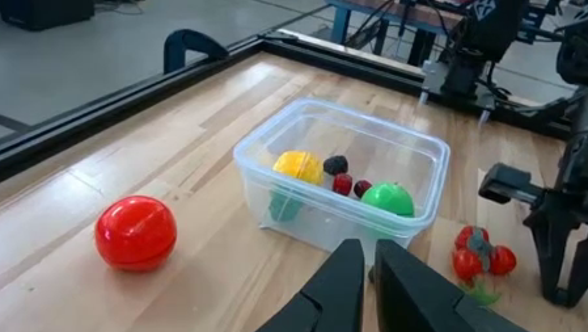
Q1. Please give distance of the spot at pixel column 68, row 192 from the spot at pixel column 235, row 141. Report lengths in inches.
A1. About 7 inches, straight-line.

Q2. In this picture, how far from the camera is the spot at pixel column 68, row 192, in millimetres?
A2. 383 millimetres from the camera.

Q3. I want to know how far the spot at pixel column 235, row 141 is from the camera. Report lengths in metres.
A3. 0.50 metres from the camera.

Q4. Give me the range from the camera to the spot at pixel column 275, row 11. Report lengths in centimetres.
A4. About 445 centimetres.

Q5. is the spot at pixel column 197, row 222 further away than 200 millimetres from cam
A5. Yes

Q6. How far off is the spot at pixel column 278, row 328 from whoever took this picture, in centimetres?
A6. Roughly 6 centimetres from the viewpoint.

